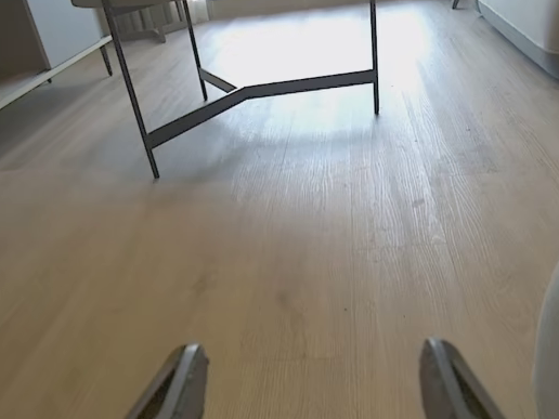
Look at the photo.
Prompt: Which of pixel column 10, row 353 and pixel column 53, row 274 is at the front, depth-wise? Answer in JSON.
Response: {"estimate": "pixel column 10, row 353"}

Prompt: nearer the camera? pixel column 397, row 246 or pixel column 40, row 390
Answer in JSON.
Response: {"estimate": "pixel column 40, row 390"}

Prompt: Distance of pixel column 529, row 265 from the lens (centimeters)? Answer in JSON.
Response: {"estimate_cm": 88.5}

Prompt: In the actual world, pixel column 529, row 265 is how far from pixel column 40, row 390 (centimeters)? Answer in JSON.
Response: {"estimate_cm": 81.9}

